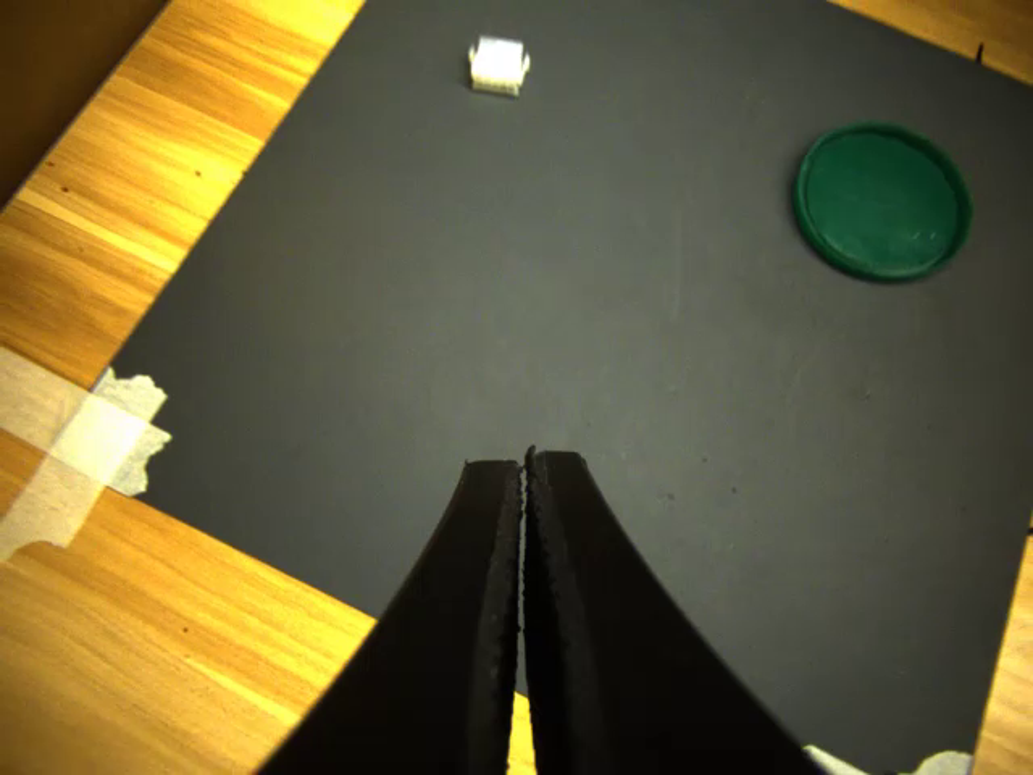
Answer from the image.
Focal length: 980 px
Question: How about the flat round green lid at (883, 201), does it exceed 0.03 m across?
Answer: Yes

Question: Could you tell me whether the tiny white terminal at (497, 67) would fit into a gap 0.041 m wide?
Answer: Yes

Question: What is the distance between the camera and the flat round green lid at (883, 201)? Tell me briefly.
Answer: Somewhere near 0.397 m.

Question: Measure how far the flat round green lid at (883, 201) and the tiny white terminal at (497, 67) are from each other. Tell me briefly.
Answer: Just about 0.165 m.

